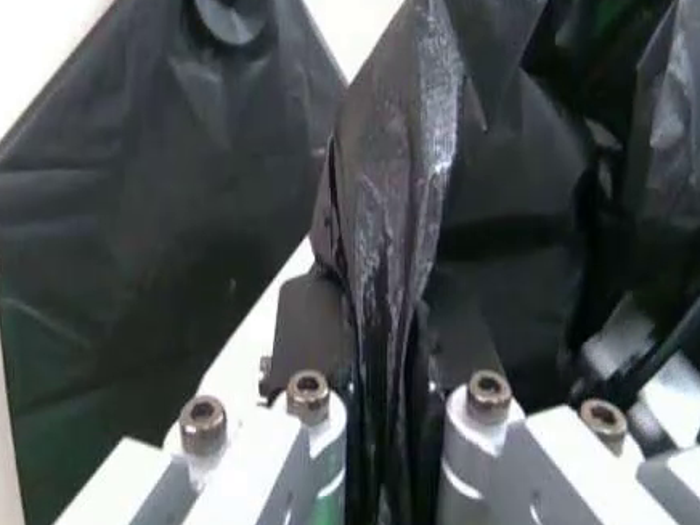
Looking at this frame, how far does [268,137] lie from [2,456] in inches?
10.01

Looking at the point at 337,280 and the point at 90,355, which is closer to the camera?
the point at 337,280

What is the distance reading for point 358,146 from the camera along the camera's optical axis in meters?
0.114

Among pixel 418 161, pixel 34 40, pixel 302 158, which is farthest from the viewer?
pixel 302 158

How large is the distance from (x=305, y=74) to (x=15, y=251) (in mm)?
225

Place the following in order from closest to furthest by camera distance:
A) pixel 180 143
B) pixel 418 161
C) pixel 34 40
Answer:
pixel 418 161, pixel 34 40, pixel 180 143

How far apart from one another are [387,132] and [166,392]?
32.7cm

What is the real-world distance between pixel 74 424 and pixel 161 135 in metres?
0.162

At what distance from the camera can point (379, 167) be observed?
0.354ft

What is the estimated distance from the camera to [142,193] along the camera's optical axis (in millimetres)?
347

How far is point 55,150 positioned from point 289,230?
17.7 centimetres

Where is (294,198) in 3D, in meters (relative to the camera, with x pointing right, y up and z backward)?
(-0.045, 0.039, -0.421)

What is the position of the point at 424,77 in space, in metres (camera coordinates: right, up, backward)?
(0.015, 0.028, -0.106)

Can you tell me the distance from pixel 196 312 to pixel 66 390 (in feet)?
0.318

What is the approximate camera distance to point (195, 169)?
36.5 centimetres

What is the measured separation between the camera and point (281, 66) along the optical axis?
1.284 feet

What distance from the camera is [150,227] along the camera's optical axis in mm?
354

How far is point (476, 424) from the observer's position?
0.287ft

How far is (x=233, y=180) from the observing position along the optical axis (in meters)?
0.385

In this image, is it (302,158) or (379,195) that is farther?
(302,158)

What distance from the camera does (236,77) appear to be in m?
0.370

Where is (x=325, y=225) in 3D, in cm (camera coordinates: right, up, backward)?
(-0.6, 0.6, -12.1)

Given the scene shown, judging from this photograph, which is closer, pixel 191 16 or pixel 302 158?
pixel 191 16
